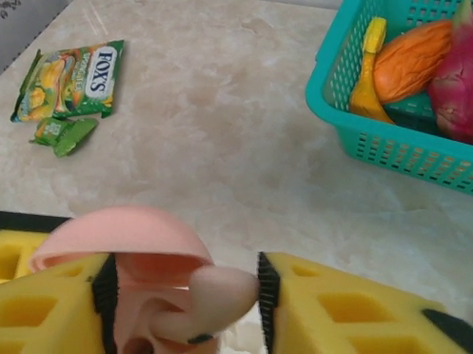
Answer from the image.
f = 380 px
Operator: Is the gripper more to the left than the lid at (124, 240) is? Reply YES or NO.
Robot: NO
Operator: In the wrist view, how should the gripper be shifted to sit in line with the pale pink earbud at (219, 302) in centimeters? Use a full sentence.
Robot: To point right at the pale pink earbud at (219, 302), I need to shift 0.7 cm to the right and 0.0 cm down.
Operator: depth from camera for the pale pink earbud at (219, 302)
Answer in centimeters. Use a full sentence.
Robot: The depth of the pale pink earbud at (219, 302) is 8.5 cm.
